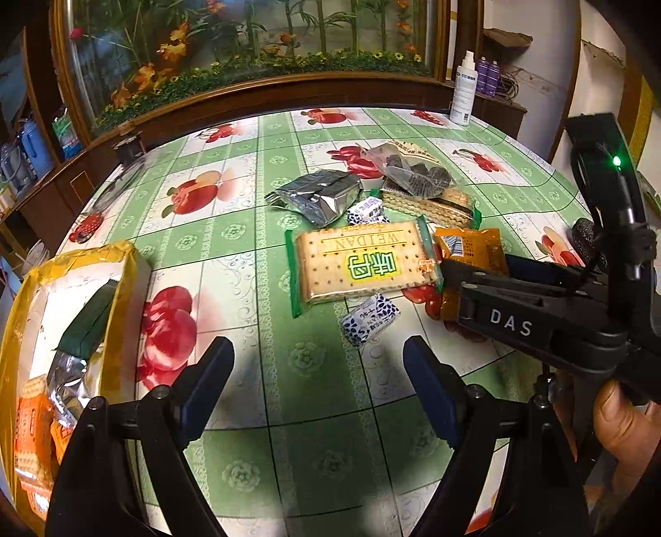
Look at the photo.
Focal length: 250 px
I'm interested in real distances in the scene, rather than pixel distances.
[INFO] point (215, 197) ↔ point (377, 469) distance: 286 millimeters
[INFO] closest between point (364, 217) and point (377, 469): point (377, 469)
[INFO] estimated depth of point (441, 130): 376 millimeters
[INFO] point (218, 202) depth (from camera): 253 millimeters
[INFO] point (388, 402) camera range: 129 millimeters
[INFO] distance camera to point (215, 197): 260 millimeters
